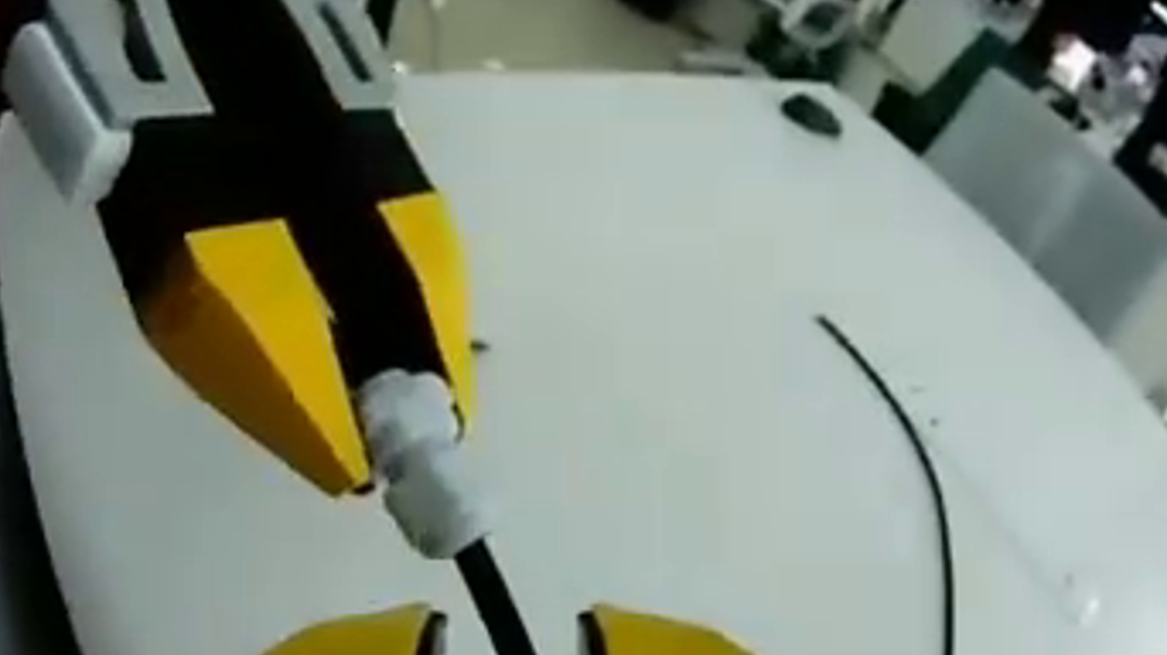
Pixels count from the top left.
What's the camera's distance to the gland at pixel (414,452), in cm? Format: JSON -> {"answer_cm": 11.5}
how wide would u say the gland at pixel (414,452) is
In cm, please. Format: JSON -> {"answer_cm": 1.7}
